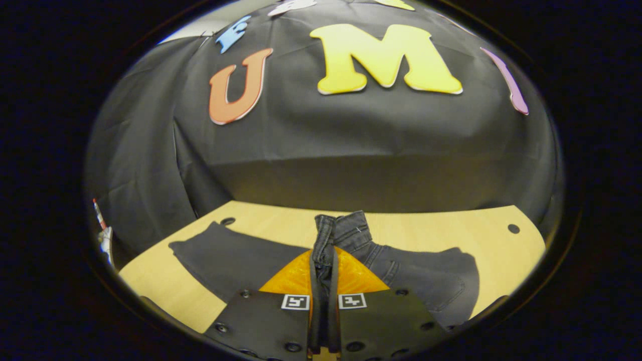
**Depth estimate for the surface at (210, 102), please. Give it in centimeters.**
Around 43.6 centimeters

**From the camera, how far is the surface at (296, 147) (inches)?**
Around 15.9 inches

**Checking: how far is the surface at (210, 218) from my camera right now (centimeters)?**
Around 47.4 centimeters

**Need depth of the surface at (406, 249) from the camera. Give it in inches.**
Around 11.0 inches

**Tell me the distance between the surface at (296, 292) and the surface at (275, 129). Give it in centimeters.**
Around 42.9 centimeters

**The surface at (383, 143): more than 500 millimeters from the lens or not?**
Nope

